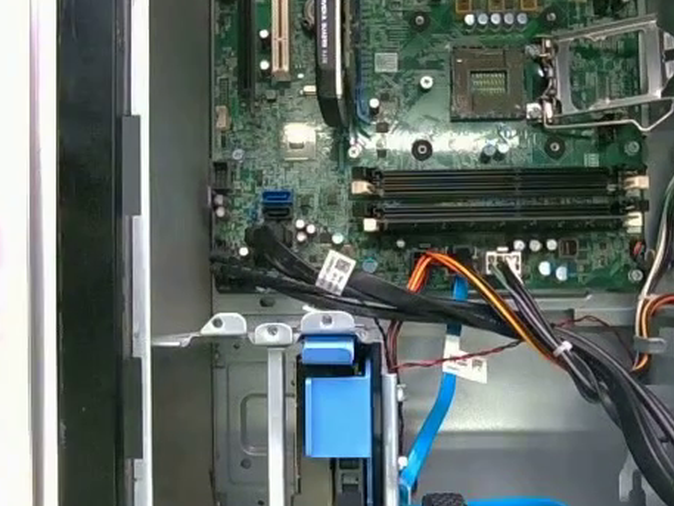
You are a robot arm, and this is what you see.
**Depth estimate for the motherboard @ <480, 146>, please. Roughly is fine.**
The motherboard @ <480, 146> is at a depth of 13 inches.

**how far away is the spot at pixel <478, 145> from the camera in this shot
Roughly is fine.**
By my estimate, the spot at pixel <478, 145> is 13 inches from the camera.

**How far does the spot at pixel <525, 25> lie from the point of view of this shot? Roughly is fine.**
The camera sees the spot at pixel <525, 25> at a depth of 13 inches.

